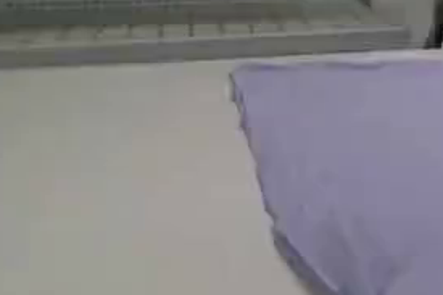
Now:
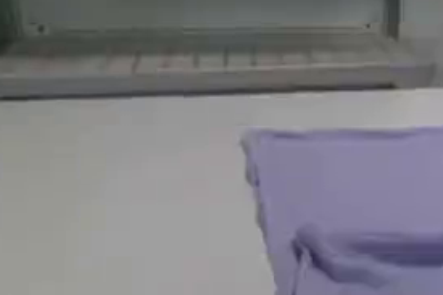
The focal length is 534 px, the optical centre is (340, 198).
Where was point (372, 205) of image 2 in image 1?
[344, 166]
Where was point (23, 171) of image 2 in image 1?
out of view
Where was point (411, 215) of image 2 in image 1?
[386, 174]
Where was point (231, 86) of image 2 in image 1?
[197, 57]
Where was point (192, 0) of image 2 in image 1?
out of view
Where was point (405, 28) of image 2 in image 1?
out of view
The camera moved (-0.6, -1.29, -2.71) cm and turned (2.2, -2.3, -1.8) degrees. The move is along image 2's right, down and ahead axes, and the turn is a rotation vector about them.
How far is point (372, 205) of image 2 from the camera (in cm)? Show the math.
Match in image 1: (344, 166)
Lens distortion: small
Without the rotation = (344, 166) rotated by (-2.2, 2.3, 1.8) degrees = (366, 187)
Disparity in y = 187 − 205 = -18 px
Pixels from centre = 187 − 198 = -11 px
Depth = (focal length × move down − pixels from centre × move ahead) / disparity = (534 × (-1.29) − (-11) × (-2.71)) / (-18) = (-688.86 − 29.81) / (-18) = -718.67 / (-18) = 39.9 cm
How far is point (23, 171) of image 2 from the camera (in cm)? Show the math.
Match in image 1: out of view, so can't triangulate
Depth by eye ≈ 44.7 cm
